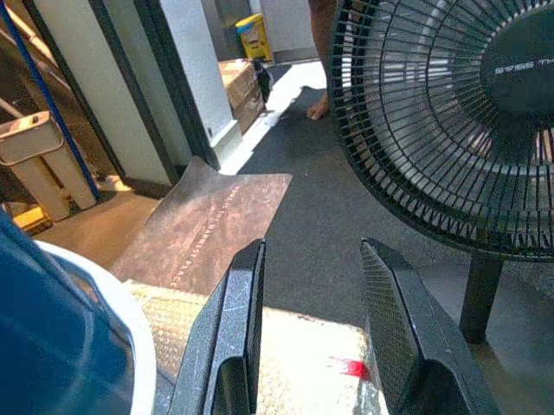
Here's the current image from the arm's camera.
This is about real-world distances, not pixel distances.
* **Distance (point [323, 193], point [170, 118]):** 52 centimetres
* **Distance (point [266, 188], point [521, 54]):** 84 centimetres
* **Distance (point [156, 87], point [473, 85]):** 93 centimetres
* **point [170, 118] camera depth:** 108 centimetres
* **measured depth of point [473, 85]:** 29 centimetres
